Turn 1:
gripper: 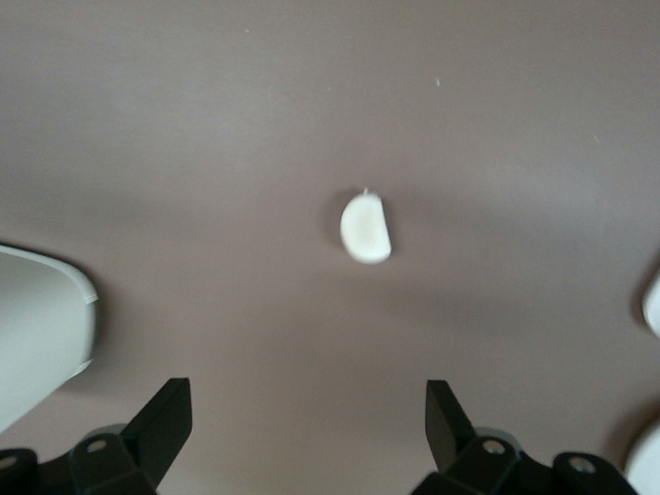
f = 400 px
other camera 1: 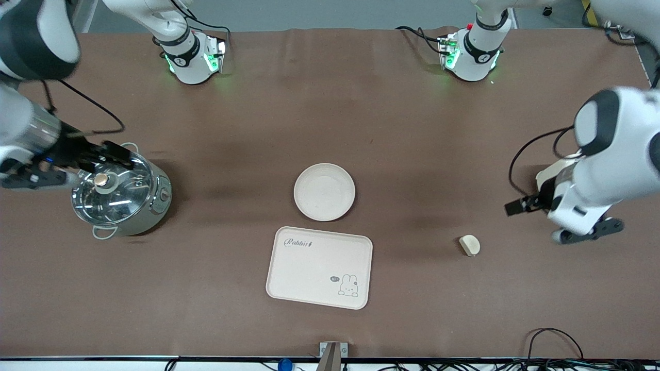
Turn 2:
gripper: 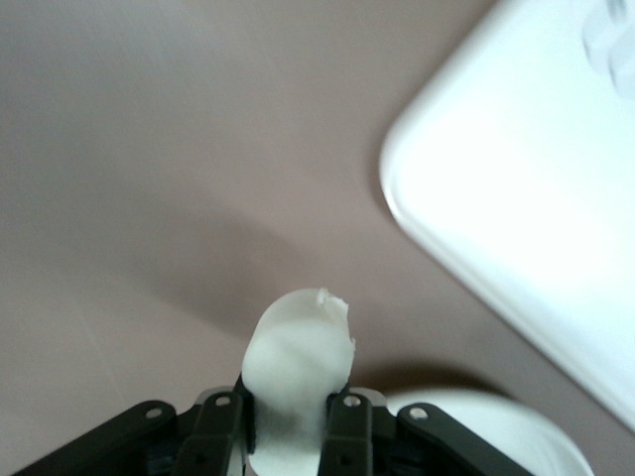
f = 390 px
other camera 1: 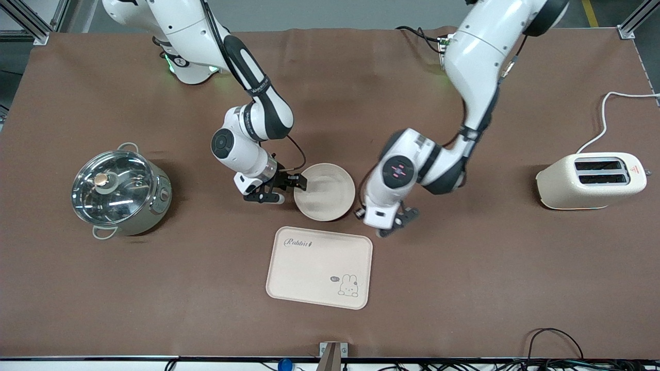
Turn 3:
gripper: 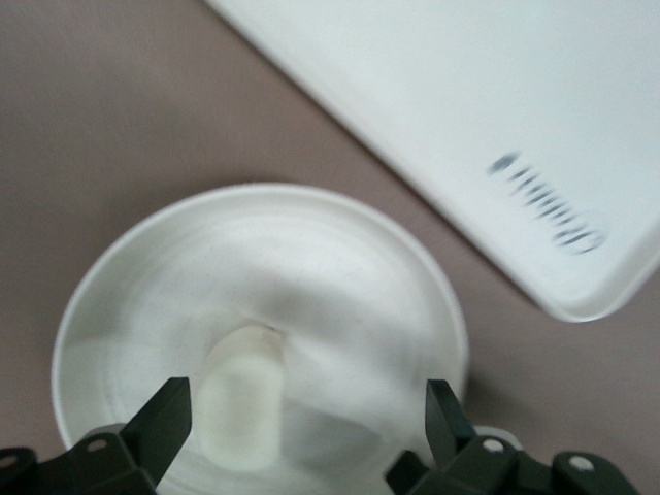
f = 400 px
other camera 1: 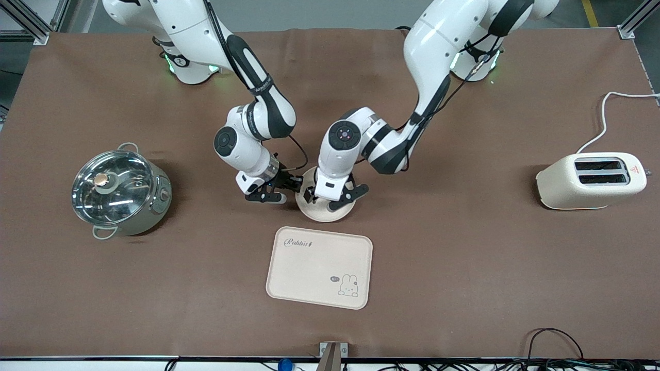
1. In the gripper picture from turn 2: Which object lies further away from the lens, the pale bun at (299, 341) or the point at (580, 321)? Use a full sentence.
Comparing the pale bun at (299, 341) with the point at (580, 321), the object at greater depth is the point at (580, 321).
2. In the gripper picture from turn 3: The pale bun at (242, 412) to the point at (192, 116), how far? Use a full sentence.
The straight-line distance between the pale bun at (242, 412) and the point at (192, 116) is 13.7 centimetres.
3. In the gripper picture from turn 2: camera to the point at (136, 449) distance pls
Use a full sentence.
The point at (136, 449) lies at roughly 9.9 centimetres from the camera.
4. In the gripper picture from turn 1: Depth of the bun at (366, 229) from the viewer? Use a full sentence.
The bun at (366, 229) appears at a camera distance of 36.8 centimetres.
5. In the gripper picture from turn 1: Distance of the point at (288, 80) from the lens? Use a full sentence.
The distance between the lens and the point at (288, 80) is 37.1 centimetres.
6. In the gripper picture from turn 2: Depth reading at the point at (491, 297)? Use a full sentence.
In camera coordinates, the point at (491, 297) has a depth of 20.4 centimetres.
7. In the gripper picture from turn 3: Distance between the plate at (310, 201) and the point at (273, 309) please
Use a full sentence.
In the real scene, the plate at (310, 201) and the point at (273, 309) are separated by 5.9 centimetres, point to point.
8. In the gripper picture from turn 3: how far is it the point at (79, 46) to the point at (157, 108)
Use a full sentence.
The distance of the point at (79, 46) from the point at (157, 108) is about 4.0 centimetres.
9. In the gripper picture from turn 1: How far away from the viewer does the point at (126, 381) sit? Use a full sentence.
The point at (126, 381) has a depth from the camera of 44.3 centimetres.
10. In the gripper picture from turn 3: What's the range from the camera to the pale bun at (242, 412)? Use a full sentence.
The range from the camera to the pale bun at (242, 412) is 17.2 centimetres.
